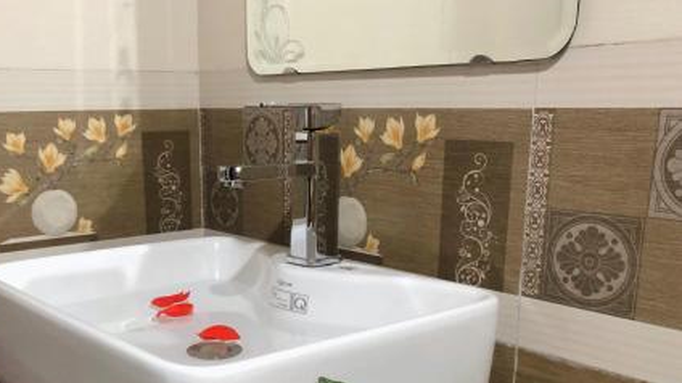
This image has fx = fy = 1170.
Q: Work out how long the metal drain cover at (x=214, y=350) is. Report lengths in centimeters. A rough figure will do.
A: 6 cm
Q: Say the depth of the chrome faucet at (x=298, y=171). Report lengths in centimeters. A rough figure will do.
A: 143 cm
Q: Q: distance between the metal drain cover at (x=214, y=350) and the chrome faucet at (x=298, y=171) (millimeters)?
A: 245 mm
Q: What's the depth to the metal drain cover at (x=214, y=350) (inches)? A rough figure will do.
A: 54 in
